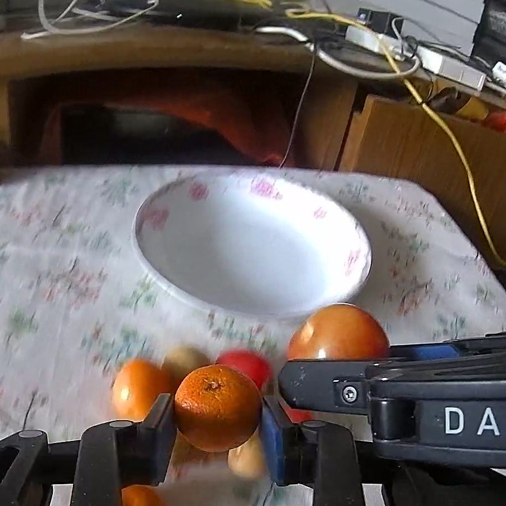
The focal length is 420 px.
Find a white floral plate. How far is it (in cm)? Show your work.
Location: (256, 246)
Endpoints: (132, 239), (370, 251)
Size in the image = √((370 − 132)² + (251 − 239)²) = 238 px
Actual size ≈ 18.0 cm
Depth = focal length × actual size / size in the image = 420 × 18.0 / 238 = 31.8 cm
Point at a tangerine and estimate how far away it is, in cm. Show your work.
Location: (216, 402)
Endpoints: (217, 364), (217, 452)
Size in the image = 452 − 364 = 88 px
Actual size ≈ 3.1 cm
Depth = focal length × actual size / size in the image = 420 × 3.1 / 88 = 14.8 cm
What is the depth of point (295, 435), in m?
0.109
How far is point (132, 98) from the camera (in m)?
0.452
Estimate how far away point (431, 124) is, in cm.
42.0
